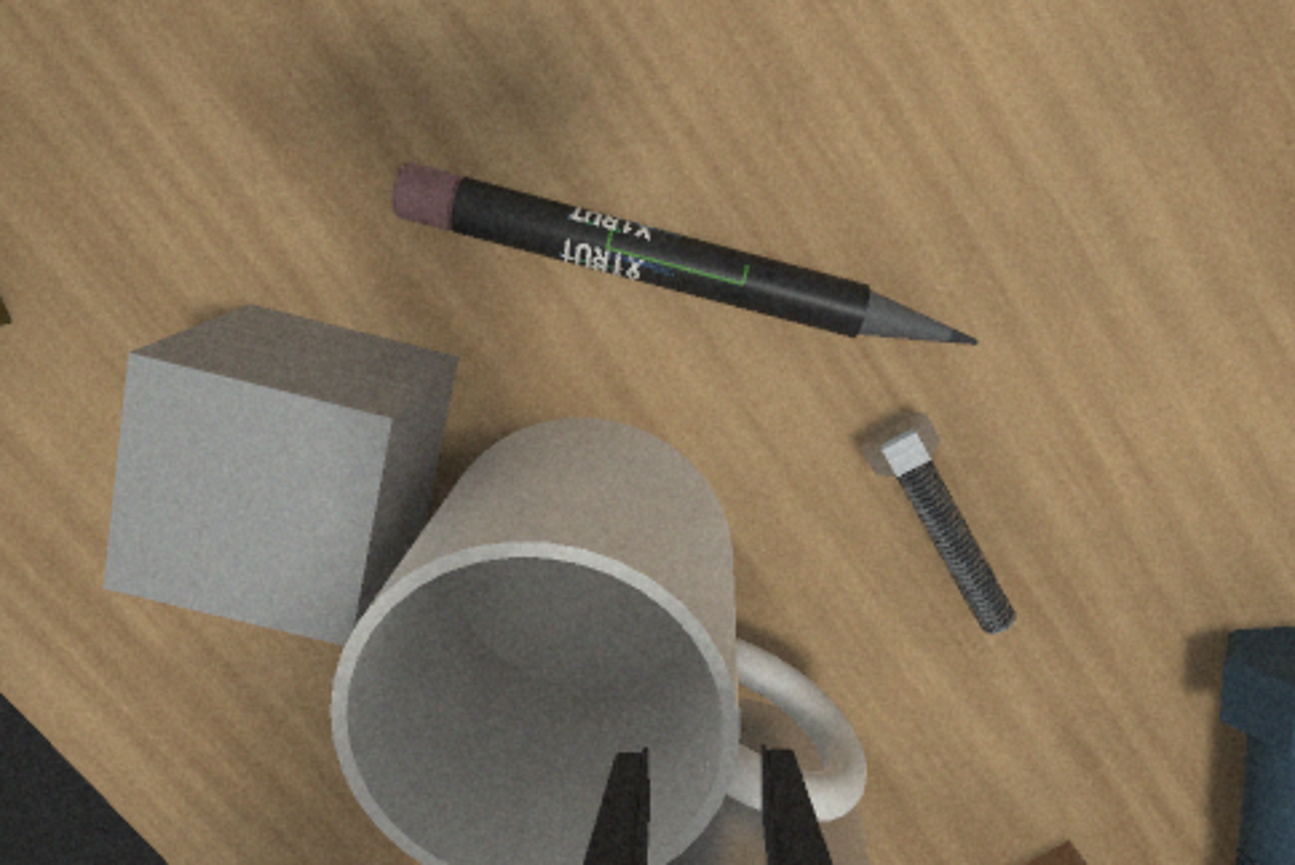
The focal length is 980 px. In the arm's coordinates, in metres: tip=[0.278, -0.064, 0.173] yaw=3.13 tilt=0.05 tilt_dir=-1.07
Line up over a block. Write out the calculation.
Block: at (274, 469)
Going straight down, the gripper lands at: (708, 542)
Error right in the picture: about -0.086 m
Error up in the picture: about 0.039 m
Picture right, in the arm's axes = (cos(yaw), sin(yaw)) = (cos(3.13), sin(3.13)) = (-1.000, 0.012)
Picture up, in the arm's axes = (-sin(yaw), cos(yaw)) = (-0.012, -1.000)
Move = error right * picture right + error up * picture up = -0.086 * (-1.000, 0.012) + 0.039 * (-0.012, -1.000) = (0.086, -0.040) m
New position = tip + move = (0.278, -0.064) + (0.086, -0.040) = (0.364, -0.104) m
Length of the move = sqrt(0.086^2 + (-0.040)^2) = 0.095 m
Lined up before the move (within 0.02 m)? 0.095 >= 0.02, so no
